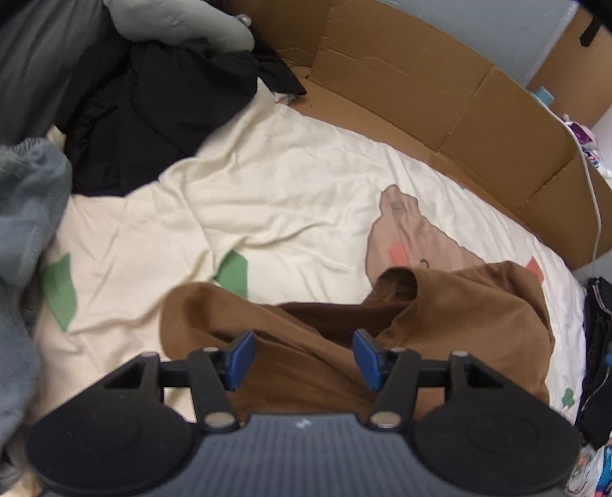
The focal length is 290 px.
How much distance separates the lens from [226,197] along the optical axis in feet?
0.874

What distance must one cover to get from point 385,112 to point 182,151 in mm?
368

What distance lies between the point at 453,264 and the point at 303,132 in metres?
0.249

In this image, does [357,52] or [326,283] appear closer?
[326,283]

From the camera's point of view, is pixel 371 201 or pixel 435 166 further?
pixel 435 166

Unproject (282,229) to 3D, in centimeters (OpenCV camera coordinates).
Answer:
(-2.1, -3.8, 27.2)

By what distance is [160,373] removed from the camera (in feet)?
0.270

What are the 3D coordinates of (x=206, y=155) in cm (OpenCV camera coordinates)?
(-10.3, -11.9, 26.8)

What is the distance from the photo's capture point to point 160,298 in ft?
0.690

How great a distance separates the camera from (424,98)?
392mm

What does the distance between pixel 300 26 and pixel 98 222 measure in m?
0.470

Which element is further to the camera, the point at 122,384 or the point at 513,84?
the point at 513,84

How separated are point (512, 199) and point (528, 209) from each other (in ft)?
0.145

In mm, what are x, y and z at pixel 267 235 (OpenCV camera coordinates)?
(-35, -32, 266)

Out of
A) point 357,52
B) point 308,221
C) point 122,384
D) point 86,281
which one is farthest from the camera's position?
point 357,52

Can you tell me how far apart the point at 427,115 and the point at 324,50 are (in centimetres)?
21.7

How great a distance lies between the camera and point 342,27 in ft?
1.176

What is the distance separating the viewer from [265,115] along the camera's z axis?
310 millimetres

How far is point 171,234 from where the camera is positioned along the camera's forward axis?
234mm

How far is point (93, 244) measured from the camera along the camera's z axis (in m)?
0.205

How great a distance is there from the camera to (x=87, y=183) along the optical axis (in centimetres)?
21.9

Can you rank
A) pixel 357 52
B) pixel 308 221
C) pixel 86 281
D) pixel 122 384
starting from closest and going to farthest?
pixel 122 384, pixel 86 281, pixel 308 221, pixel 357 52

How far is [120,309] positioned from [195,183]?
141mm
